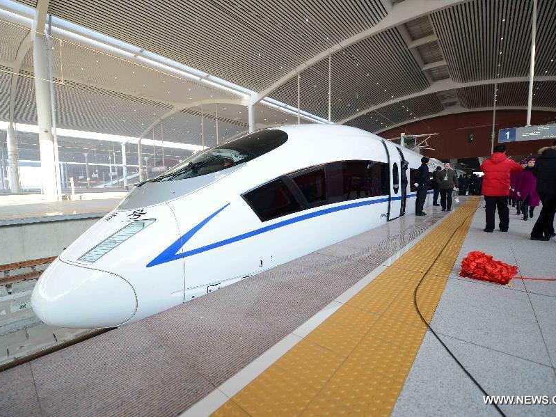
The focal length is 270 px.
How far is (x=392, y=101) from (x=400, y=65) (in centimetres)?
579

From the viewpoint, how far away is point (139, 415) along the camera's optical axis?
4.07ft

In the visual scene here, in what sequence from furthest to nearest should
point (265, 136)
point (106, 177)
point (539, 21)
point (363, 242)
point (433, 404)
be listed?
point (106, 177) > point (539, 21) > point (363, 242) > point (265, 136) > point (433, 404)

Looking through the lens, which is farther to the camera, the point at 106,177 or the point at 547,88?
the point at 106,177

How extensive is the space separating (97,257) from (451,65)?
73.0 feet

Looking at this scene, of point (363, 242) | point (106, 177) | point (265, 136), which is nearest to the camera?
point (265, 136)

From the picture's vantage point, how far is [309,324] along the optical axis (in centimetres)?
185

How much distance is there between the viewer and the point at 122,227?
2220 millimetres

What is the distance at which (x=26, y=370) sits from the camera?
62.8 inches

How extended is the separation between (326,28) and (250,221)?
1411cm

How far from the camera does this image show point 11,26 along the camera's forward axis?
11.8 m

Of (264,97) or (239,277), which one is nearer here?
(239,277)

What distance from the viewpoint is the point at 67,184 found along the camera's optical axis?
1940 centimetres

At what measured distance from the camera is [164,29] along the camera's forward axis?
12.2 metres

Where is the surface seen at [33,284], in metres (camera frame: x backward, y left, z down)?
(-4.82, 4.34, 1.35)

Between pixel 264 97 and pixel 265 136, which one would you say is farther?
pixel 264 97

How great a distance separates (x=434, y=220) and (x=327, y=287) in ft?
16.8

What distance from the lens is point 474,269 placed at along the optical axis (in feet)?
8.53

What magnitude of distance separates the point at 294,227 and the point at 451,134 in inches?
1227

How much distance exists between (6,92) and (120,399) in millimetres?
26417

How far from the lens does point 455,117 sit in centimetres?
2729

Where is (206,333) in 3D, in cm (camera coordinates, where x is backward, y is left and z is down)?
(-183, 48, 85)

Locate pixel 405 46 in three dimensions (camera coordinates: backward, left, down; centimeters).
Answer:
(-1598, -745, -948)
